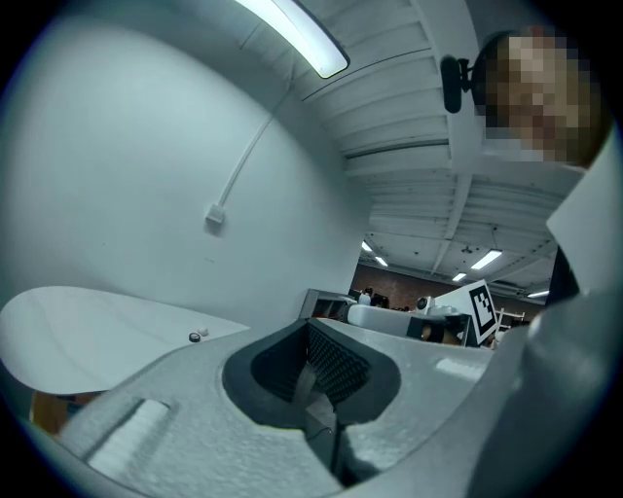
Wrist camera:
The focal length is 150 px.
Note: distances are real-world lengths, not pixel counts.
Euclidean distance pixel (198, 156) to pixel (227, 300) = 0.90 m
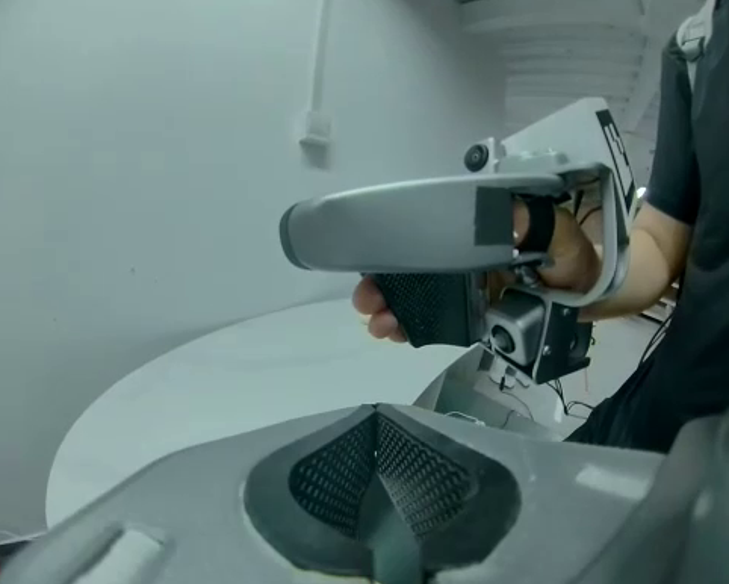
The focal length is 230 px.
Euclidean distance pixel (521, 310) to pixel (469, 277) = 0.04 m
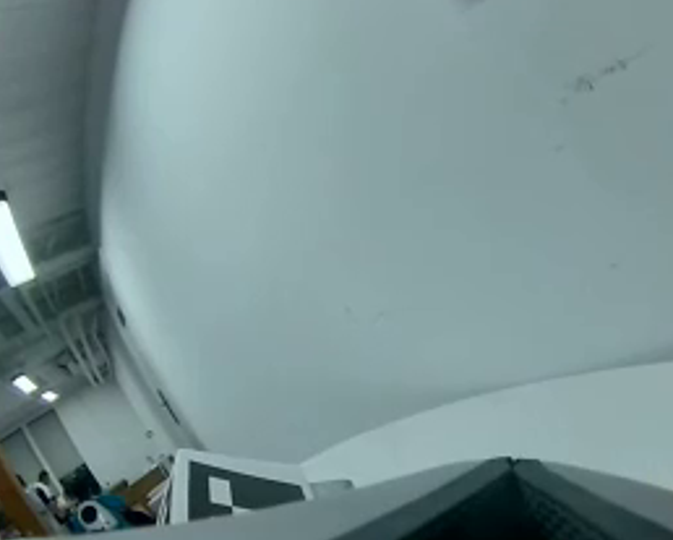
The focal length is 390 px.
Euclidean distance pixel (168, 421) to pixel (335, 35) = 4.51 m
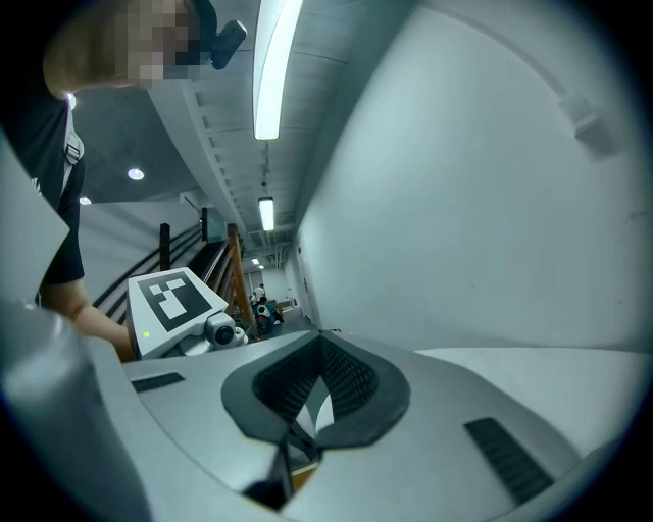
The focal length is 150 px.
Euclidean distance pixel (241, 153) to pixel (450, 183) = 2.02 m
